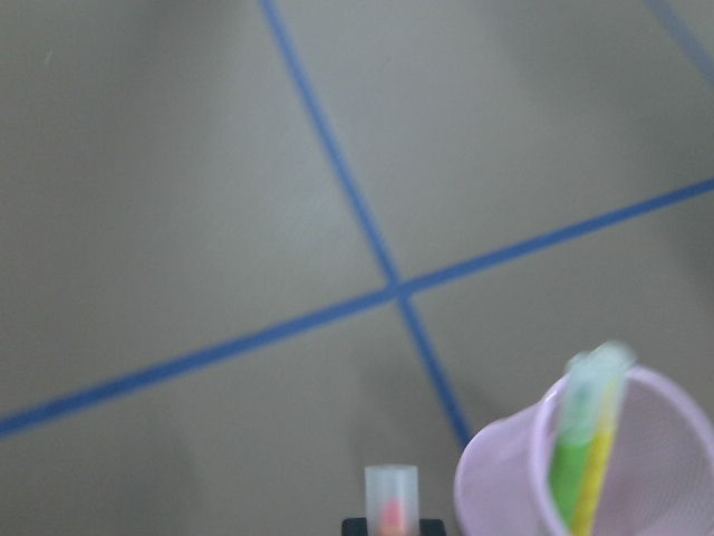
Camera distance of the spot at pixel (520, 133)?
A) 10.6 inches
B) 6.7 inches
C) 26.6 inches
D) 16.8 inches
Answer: D)
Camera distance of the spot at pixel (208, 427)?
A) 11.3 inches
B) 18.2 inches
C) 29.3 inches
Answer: A)
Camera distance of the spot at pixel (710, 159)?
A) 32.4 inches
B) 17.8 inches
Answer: B)
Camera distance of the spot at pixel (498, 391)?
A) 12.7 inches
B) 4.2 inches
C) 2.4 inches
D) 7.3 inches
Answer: A)
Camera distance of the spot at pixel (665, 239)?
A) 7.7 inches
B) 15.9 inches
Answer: B)
